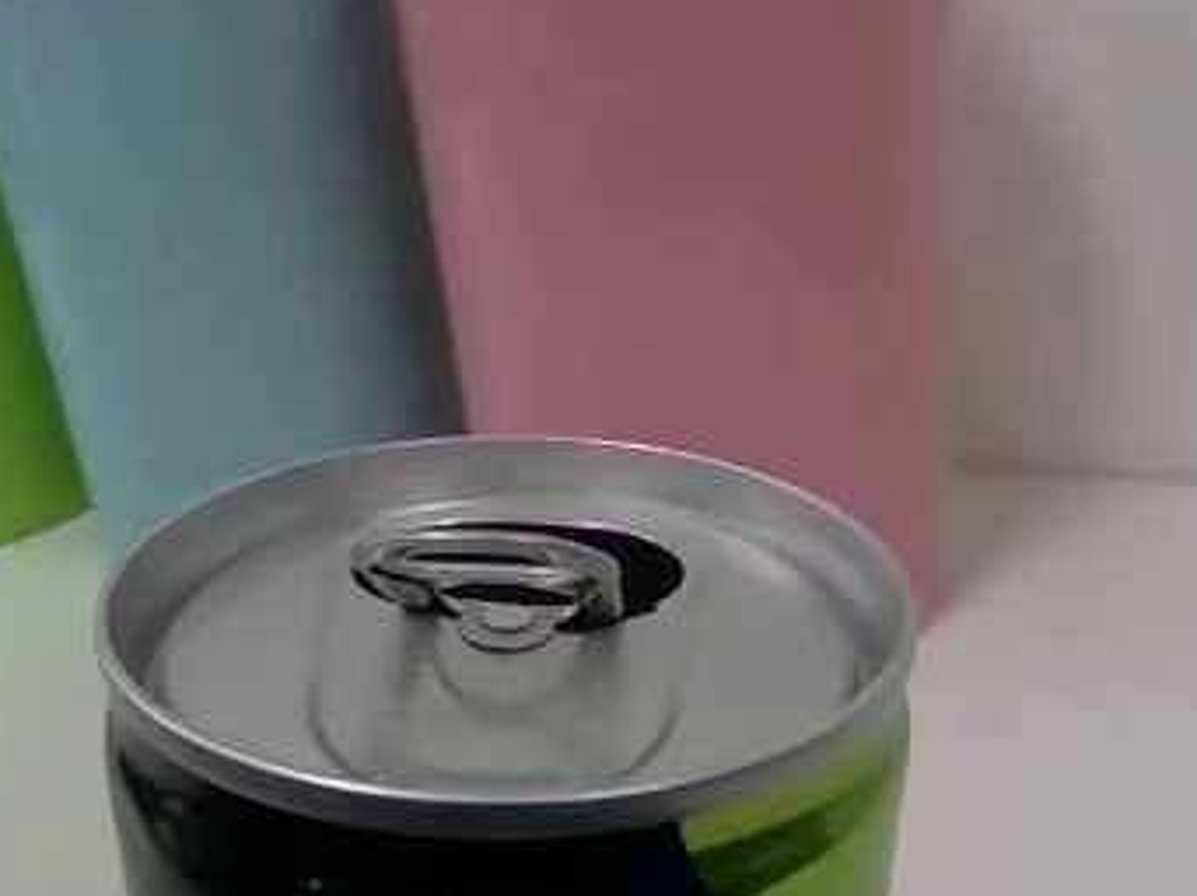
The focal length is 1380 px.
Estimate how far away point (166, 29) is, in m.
0.404
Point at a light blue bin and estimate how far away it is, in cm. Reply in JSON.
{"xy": [211, 211], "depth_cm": 42.9}
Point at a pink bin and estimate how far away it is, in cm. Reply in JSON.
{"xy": [691, 155], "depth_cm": 33.8}
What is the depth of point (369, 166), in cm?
44.6
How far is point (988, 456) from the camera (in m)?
0.514
